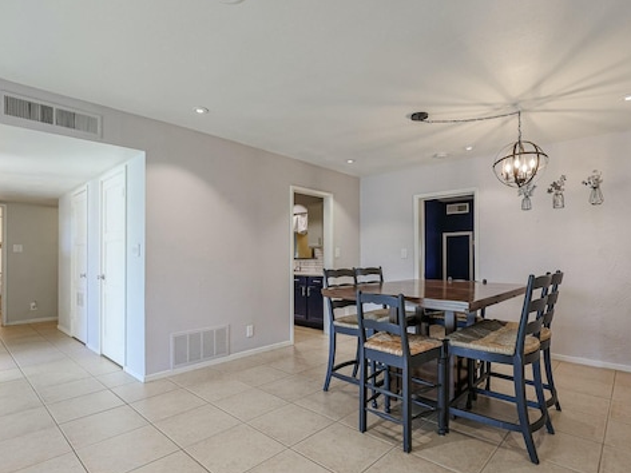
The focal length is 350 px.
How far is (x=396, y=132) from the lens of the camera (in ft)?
12.5

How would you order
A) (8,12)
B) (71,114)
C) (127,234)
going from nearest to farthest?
(8,12), (71,114), (127,234)

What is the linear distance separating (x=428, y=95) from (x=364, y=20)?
112 cm

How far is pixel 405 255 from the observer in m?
5.28

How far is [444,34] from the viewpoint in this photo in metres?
2.14

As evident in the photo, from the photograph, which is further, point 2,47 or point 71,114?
point 71,114

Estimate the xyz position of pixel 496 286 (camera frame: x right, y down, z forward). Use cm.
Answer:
(162, 46, 322)

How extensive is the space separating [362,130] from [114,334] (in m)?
3.47

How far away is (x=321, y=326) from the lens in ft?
18.5

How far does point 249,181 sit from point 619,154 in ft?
13.0

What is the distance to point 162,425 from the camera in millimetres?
2393

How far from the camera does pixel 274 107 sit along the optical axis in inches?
124

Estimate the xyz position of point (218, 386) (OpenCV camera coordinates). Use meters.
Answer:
(-0.88, 1.37, 3.12)

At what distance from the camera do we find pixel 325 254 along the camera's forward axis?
534 centimetres

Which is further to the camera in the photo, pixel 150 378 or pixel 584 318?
pixel 584 318

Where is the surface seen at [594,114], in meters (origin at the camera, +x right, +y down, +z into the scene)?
(2.49, -1.09, 3.31)

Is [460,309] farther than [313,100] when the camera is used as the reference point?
No

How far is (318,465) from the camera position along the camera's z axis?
1.95 m

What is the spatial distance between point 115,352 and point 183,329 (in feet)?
3.12

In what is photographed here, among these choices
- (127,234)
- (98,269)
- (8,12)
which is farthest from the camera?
(98,269)

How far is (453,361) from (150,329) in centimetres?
267

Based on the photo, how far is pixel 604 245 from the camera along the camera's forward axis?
3851 mm

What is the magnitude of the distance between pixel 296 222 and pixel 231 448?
4.65 metres
